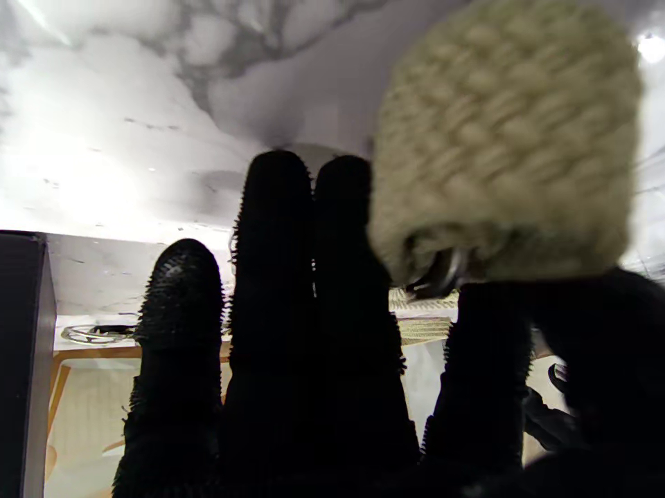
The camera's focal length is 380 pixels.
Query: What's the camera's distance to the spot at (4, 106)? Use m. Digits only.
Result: 0.075
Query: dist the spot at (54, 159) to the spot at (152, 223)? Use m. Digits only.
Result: 0.043
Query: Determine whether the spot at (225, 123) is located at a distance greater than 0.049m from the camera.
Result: Yes
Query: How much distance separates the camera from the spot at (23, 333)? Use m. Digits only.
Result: 0.121
